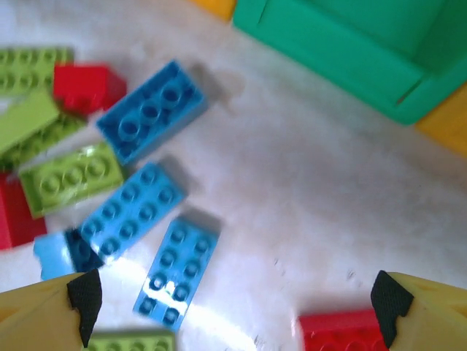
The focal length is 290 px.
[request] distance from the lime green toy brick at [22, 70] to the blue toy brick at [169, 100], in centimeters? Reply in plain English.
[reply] The distance of the lime green toy brick at [22, 70] from the blue toy brick at [169, 100] is about 10.3 cm.
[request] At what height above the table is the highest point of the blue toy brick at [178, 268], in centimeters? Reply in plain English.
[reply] Measured up from the table, the highest point of the blue toy brick at [178, 268] is at 2.2 cm.
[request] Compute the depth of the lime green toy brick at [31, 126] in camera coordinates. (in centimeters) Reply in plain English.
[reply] In this image, the depth of the lime green toy brick at [31, 126] is roughly 16.6 cm.
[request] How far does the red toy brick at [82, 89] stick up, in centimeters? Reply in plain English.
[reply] The red toy brick at [82, 89] rises 3.2 cm from the table.
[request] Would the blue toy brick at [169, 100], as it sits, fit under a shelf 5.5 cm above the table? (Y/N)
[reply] Y.
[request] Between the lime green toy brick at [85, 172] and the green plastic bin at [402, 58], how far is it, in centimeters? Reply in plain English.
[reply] The green plastic bin at [402, 58] and the lime green toy brick at [85, 172] sit about 19.8 cm from each other.
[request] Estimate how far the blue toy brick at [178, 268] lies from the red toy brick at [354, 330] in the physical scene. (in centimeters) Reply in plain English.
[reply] The straight-line distance between the red toy brick at [354, 330] and the blue toy brick at [178, 268] is 11.8 cm.
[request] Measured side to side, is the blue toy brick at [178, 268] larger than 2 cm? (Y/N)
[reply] Y.
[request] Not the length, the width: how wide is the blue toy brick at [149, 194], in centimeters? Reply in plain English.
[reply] The physical width of the blue toy brick at [149, 194] comes out to 3.1 cm.
